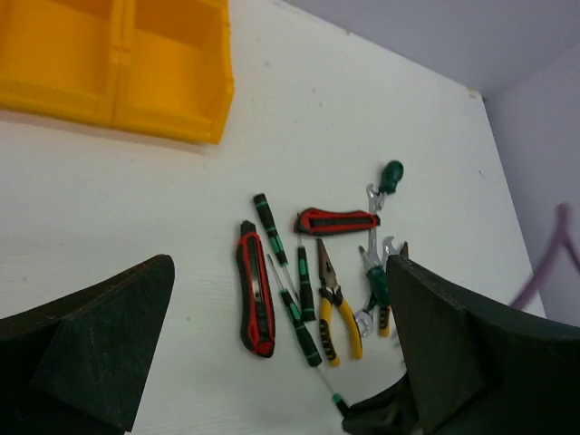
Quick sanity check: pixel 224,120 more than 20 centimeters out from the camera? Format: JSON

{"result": true}

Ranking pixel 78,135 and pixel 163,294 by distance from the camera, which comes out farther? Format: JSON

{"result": "pixel 78,135"}

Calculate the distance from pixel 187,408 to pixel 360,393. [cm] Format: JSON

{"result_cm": 21.9}

